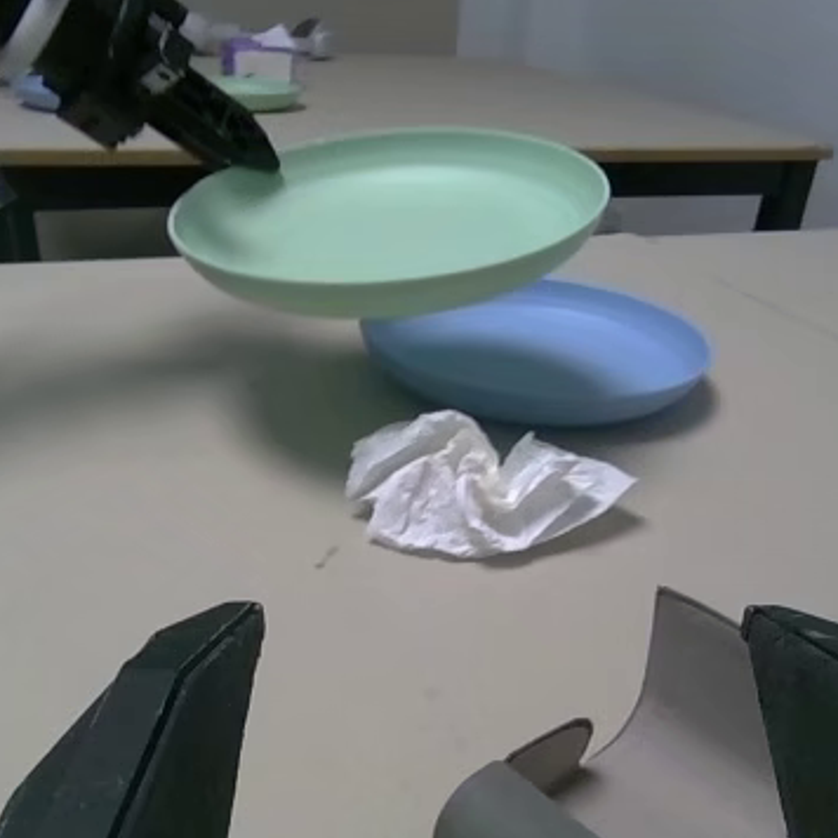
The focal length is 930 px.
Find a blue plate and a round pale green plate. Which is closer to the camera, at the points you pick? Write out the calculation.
Blue plate: at (556, 354), depth ≈ 51.9 cm
Round pale green plate: at (422, 220), depth ≈ 43.7 cm
Comparison: 43.7 < 51.9
Closer: round pale green plate
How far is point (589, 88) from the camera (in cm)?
179.2
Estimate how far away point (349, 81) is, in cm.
158.3
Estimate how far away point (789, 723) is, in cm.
11.0
